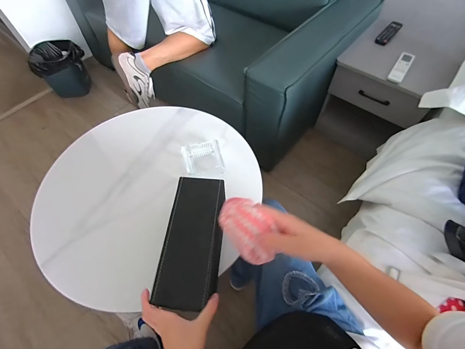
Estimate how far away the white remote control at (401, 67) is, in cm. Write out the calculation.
Edges: (409, 53), (392, 82)
Actual size parallel to the image plane ≈ 12.7 cm
Size in the image = √((409 − 392)² + (82 − 53)²) = 34 px
Focal length ≈ 240 px
Distance from the camera = focal length × actual size ÷ size in the image = 240 × 12.7 ÷ 34 = 89.6 cm
